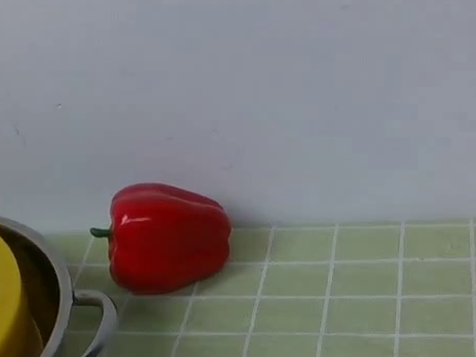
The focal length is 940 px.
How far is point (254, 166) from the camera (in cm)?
69.8
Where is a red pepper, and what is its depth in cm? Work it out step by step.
Position in the image: (166, 232)
Endpoints: (108, 257), (222, 208)
Apparent size = √((222 − 108)² + (257 − 208)²) = 124 px
True size ≈ 8.9 cm
Depth = focal length × true size / apparent size = 940 × 8.9 / 124 = 67.5 cm
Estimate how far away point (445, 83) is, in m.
0.627
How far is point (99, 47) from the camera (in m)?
0.656
